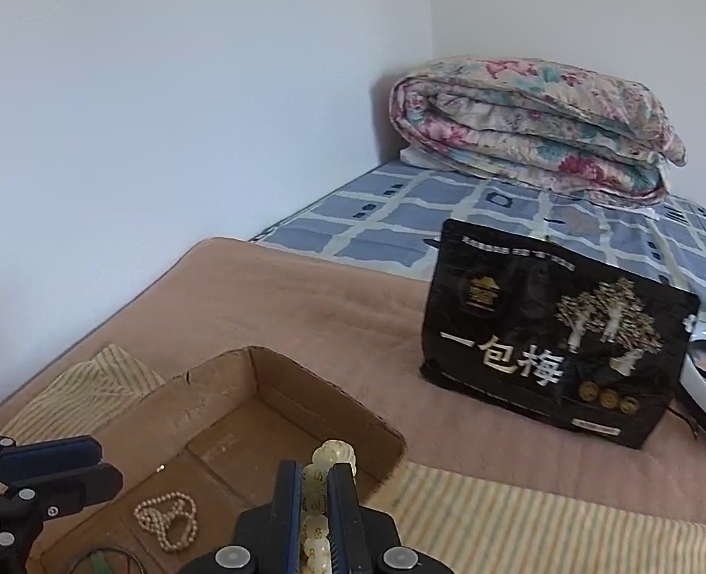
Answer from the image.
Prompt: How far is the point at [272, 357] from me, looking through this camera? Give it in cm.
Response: 33.5 cm

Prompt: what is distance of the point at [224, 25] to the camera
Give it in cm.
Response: 57.6 cm

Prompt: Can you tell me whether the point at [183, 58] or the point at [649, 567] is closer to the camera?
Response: The point at [649, 567]

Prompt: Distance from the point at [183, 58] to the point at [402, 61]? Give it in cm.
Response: 82.7 cm

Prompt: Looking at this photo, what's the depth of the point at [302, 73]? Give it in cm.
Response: 77.9 cm

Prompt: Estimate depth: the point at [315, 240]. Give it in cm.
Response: 71.1 cm

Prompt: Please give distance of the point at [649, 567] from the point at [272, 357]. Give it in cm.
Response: 34.4 cm

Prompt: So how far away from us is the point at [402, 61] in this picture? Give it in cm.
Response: 117.3 cm

